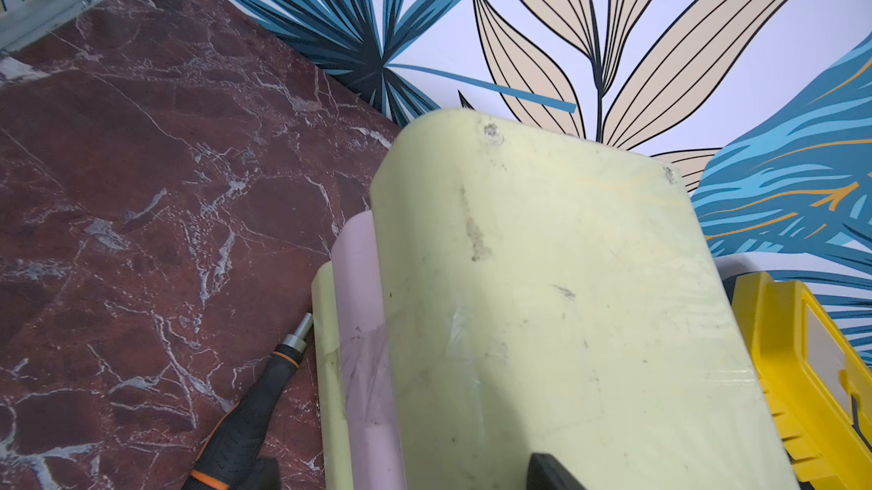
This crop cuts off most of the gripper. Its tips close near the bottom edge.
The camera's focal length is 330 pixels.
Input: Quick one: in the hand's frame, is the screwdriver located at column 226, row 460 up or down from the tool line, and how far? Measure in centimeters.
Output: 11.7 centimeters down
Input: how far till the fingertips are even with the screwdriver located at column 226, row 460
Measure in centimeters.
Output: ~8.8 centimeters
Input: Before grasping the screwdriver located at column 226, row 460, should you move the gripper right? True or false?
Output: false
